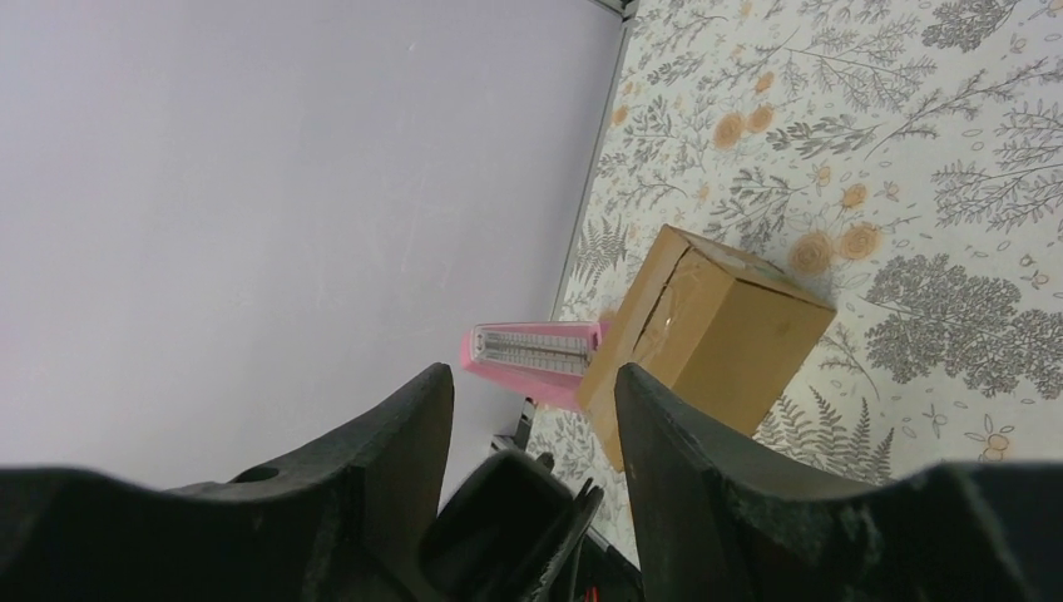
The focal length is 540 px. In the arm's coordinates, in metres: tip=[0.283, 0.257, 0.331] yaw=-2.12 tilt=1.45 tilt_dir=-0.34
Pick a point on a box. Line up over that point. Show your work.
Box: pixel (721, 325)
Going straight down, the gripper lands at: (1049, 467)
Gap right in the picture ≈ -0.113 m
Gap up in the picture ≈ 0.106 m
Picture right, in the arm's axes = (cos(yaw), sin(yaw)) = (cos(-2.12), sin(-2.12)) = (-0.522, -0.853)
Picture up, in the arm's axes = (-sin(yaw), cos(yaw)) = (0.853, -0.522)
Move = gap right × picture right + gap up × picture up = -0.113 × (-0.522, -0.853) + 0.106 × (0.853, -0.522) = (0.149, 0.041) m
Target = tip + move = (0.283, 0.257) + (0.149, 0.041) = (0.432, 0.298) m
Length of the move = √(0.149² + 0.041²) = 0.155 m
Lined up before moving (within 0.02 m)? 0.155 ≥ 0.02, so no
